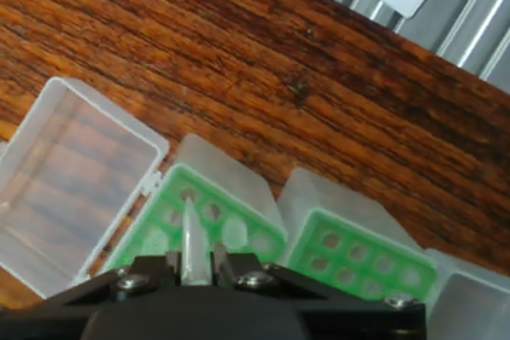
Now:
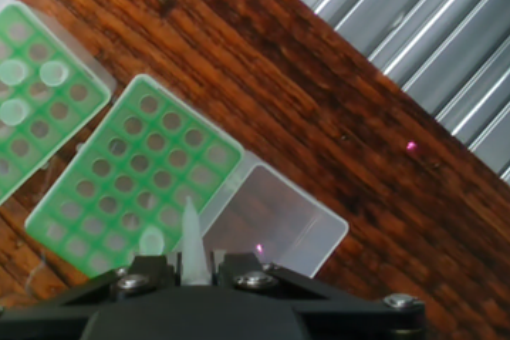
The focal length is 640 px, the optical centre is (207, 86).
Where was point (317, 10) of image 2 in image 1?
[460, 63]
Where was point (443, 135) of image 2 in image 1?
out of view
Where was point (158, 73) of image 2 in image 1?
[306, 163]
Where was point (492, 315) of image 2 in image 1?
out of view
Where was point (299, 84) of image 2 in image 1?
[454, 144]
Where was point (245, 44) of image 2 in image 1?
[390, 116]
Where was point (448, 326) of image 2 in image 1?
out of view
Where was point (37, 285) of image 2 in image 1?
out of view
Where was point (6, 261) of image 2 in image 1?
out of view
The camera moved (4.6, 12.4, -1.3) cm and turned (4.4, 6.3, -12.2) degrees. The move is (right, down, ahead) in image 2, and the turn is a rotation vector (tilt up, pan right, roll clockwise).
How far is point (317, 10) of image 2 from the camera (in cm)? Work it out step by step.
In image 1: (460, 63)
Lens distortion: small
Without the rotation = (460, 63) rotated by (-4.4, -6.3, 12.2) degrees = (377, 157)
Disparity in y = 157 - 10 = 147 px
Pixels from centre = 157 - 86 = 71 px
Depth = (focal length · move down - pixels from centre · move ahead) / disparity = (640 · 12.4 - 71 · (-1.3)) / 147 = (7936 - (-92.3)) / 147 = 8028.3 / 147 = 54.6 cm
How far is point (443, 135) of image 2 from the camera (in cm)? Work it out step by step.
In image 1: out of view, so can't triangulate
Depth by eye ≈ 55.7 cm
